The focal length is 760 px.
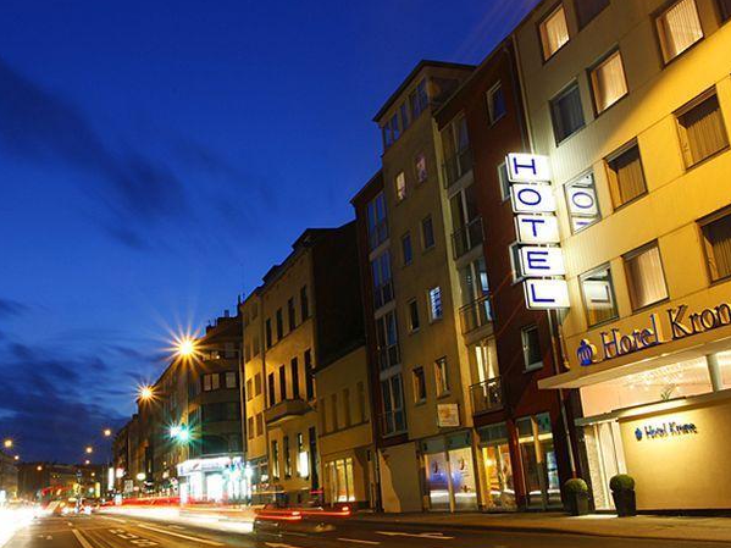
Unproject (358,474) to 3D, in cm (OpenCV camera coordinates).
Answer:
(-48, 1131, 4311)

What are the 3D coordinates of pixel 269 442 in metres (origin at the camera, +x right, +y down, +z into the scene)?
(-7.42, 12.86, 57.52)

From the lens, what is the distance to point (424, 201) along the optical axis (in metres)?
36.1

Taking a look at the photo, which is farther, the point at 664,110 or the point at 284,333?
the point at 284,333

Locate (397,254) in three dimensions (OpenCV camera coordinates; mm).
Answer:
(1557, -1003, 38863)

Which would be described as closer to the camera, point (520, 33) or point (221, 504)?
point (520, 33)

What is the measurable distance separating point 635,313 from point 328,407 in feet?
87.1

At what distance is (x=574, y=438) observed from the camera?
85.8 ft

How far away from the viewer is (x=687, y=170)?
71.9 feet

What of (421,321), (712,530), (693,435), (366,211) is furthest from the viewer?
(366,211)

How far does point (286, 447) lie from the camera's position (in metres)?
54.2

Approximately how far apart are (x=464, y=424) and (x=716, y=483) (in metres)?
12.1

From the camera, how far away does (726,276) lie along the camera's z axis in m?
20.7

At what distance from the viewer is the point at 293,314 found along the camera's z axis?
54.0 metres

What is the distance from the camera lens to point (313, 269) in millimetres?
49990

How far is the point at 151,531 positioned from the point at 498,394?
15866 millimetres

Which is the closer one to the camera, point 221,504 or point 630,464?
point 630,464

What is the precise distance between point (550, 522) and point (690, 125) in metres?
11.9

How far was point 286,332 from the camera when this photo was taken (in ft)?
182

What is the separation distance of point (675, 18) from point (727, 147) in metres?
4.62

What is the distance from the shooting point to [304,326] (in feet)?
170

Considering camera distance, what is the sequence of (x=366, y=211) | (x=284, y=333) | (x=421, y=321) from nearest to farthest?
(x=421, y=321) → (x=366, y=211) → (x=284, y=333)

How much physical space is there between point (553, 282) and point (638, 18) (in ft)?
28.3
